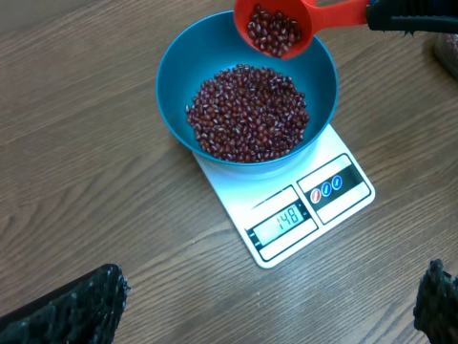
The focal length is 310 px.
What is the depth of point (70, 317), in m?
0.071
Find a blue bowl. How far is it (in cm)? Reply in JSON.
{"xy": [208, 49], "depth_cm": 33.0}
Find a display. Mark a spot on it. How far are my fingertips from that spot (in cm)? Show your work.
Where the fingertips would meet: pixel (273, 282), depth ≈ 9.5 cm
Display: pixel (288, 218), depth ≈ 33.0 cm
Forward = object depth − fingertip depth = 33.0 − 9.5 = 23.5 cm
Right of the fingertips ≈ 1.4 cm
Down from the fingertips ≈ 1.5 cm
Straight-line distance = √(forward² + right² + down²) = √(23.5² + 1.4² + 1.5²) = 23.6 cm
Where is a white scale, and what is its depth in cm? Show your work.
Pixel: (290, 199)
Edges: (229, 213), (345, 144)
Apparent size = √((345 − 229)² + (213 − 144)²) = 135 px
Real size ≈ 15.1 cm
Distance from the camera = focal length × real size / apparent size = 310 × 15.1 / 135 = 34.7 cm
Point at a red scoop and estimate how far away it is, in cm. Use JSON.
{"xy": [316, 18], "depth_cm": 22.5}
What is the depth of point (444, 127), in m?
0.395
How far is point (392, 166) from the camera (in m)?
0.374
